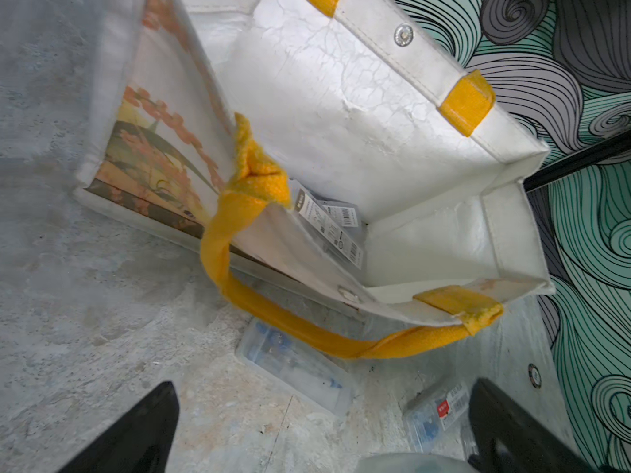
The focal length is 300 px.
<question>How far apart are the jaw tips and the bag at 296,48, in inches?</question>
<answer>8</answer>
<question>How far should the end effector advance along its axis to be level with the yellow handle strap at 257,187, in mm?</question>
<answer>37</answer>
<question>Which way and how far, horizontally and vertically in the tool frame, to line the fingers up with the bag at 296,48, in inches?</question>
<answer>1 left; 4 up</answer>
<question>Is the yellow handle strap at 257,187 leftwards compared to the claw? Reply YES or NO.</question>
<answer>YES</answer>
